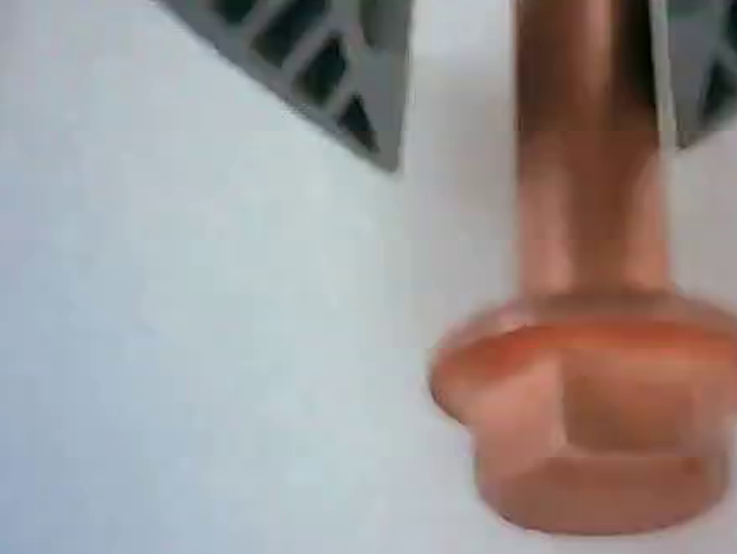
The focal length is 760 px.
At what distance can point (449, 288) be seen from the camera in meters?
0.130

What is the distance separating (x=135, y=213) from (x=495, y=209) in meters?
0.061

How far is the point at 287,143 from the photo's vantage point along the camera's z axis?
12.6 centimetres

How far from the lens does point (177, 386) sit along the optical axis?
0.144 m

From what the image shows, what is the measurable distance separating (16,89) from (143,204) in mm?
27

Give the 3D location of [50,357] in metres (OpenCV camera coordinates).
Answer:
(-0.059, 0.015, 0.145)

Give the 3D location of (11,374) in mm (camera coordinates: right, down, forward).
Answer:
(-67, 18, 147)

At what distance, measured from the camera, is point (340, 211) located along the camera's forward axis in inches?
5.05

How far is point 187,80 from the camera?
12.5 cm

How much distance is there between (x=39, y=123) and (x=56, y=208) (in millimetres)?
14

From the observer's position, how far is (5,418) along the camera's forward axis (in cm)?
15.0

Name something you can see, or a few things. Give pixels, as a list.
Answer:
- copper bolt [593,396]

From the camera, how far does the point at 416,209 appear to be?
0.127m

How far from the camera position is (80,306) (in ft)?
0.464

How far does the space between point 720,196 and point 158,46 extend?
0.093 m
